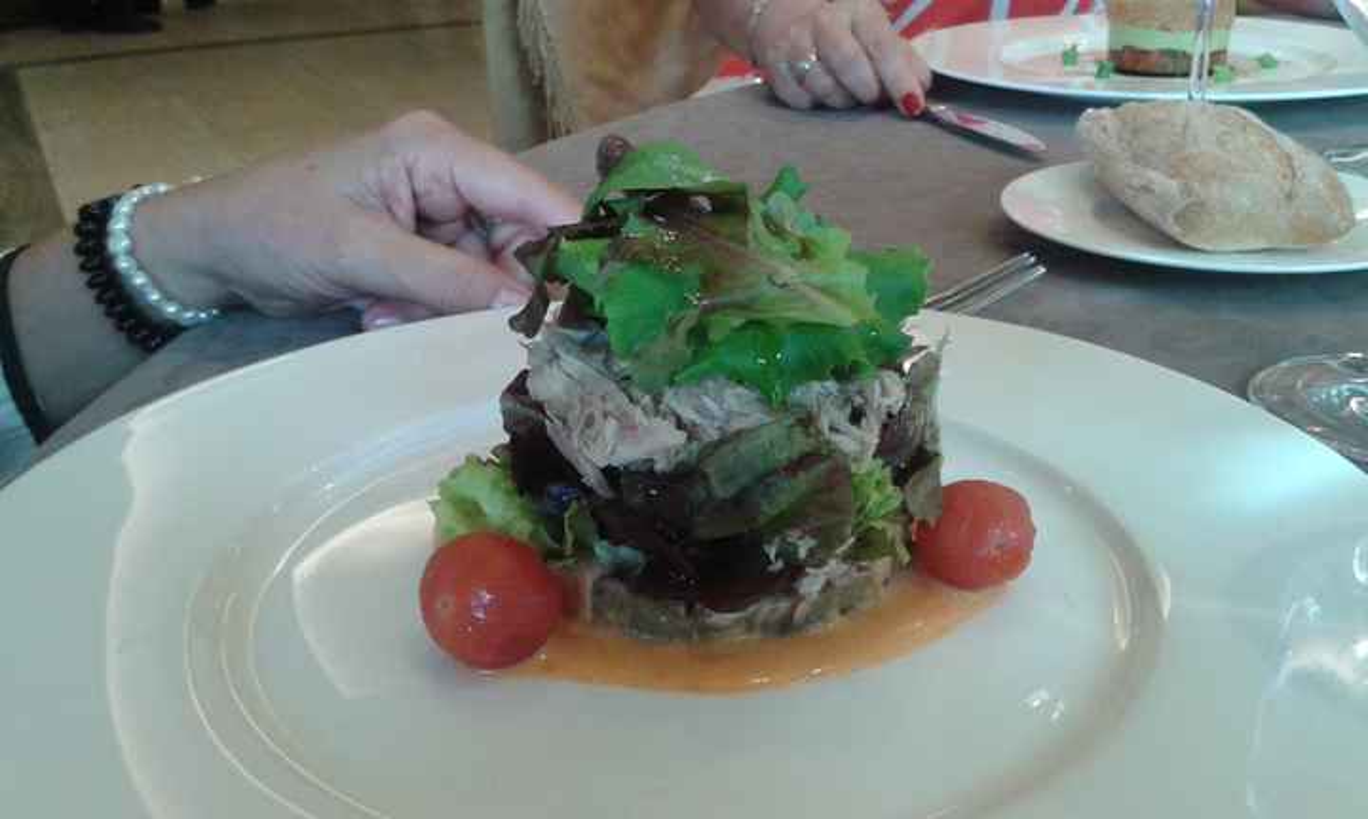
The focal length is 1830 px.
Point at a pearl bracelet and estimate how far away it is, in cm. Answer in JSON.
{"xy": [135, 270], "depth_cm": 58.5}
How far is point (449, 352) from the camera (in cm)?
54.8
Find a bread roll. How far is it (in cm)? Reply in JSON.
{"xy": [1215, 177], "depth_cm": 58.6}
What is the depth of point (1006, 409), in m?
0.516
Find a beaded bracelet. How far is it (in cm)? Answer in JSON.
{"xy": [128, 274], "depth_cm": 58.5}
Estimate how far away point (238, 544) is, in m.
0.468
